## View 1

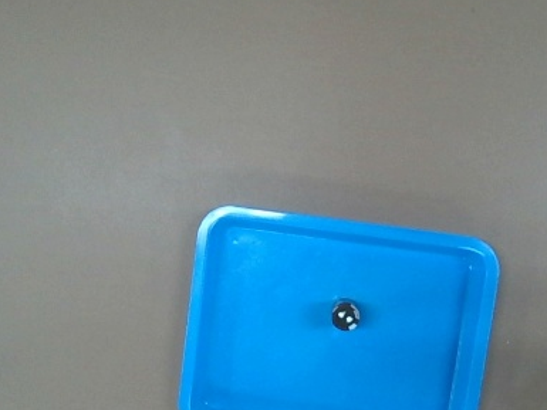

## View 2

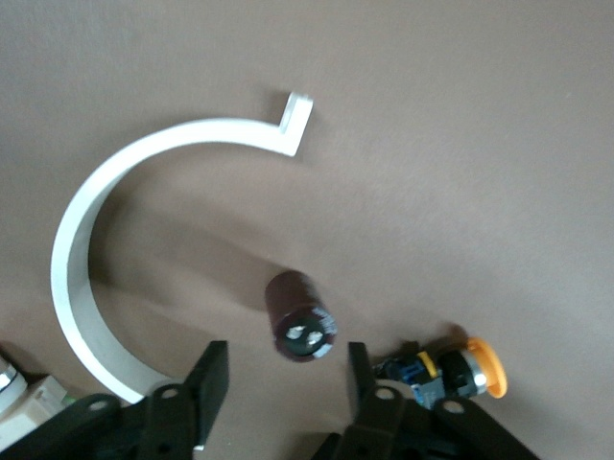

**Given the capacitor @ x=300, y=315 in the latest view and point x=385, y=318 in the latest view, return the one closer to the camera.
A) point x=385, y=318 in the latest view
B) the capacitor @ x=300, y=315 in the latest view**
B) the capacitor @ x=300, y=315 in the latest view

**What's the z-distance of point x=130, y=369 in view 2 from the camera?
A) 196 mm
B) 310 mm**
A) 196 mm

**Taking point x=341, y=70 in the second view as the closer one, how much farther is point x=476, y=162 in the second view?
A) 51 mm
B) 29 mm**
B) 29 mm

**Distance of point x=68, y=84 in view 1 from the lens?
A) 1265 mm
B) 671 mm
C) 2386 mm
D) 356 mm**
B) 671 mm

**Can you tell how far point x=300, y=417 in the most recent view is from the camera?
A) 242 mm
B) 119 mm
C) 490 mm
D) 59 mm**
A) 242 mm

